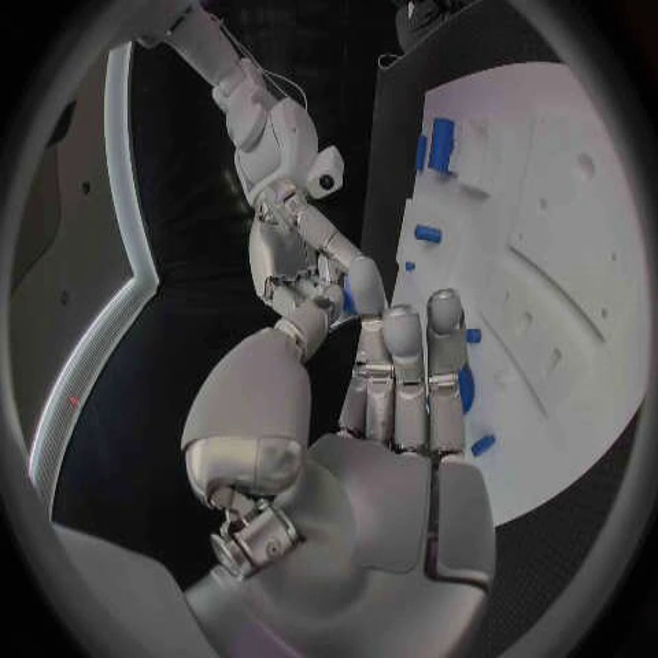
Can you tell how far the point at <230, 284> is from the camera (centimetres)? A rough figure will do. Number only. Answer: 95
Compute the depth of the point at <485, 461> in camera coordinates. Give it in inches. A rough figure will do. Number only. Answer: 6
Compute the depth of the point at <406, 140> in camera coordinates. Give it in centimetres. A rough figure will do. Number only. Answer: 29
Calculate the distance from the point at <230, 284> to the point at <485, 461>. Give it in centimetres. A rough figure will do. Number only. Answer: 113
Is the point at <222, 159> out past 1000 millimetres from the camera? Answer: No.
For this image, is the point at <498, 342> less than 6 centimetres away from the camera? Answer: No.
